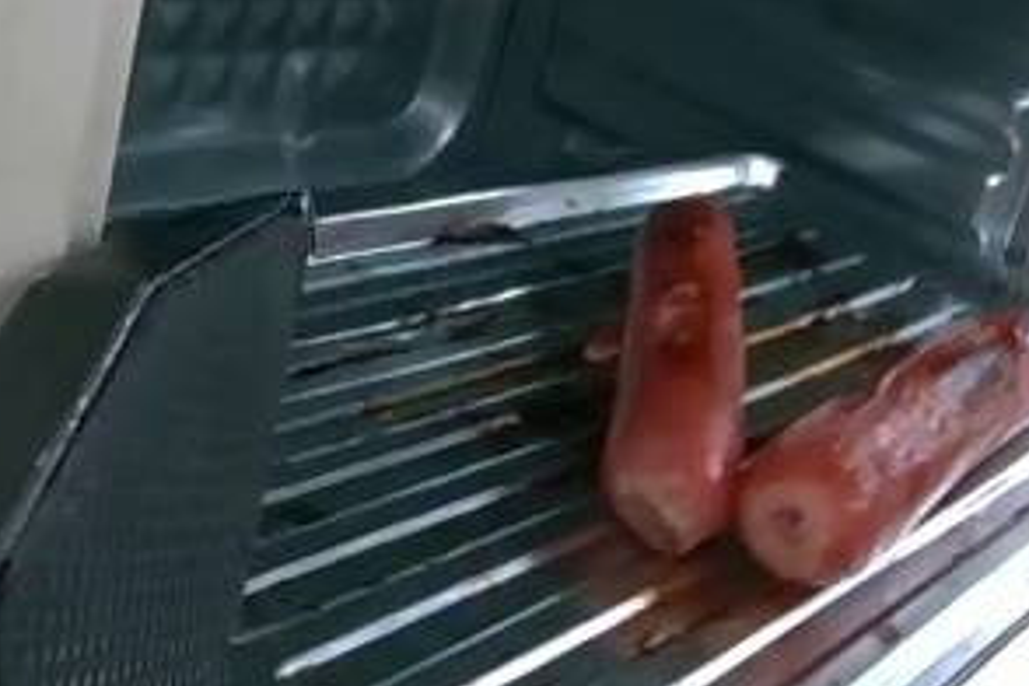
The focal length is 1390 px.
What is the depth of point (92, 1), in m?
0.100
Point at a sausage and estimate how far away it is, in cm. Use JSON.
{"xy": [838, 488], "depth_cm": 23.0}
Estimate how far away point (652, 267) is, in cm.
30.2
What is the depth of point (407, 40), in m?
0.449
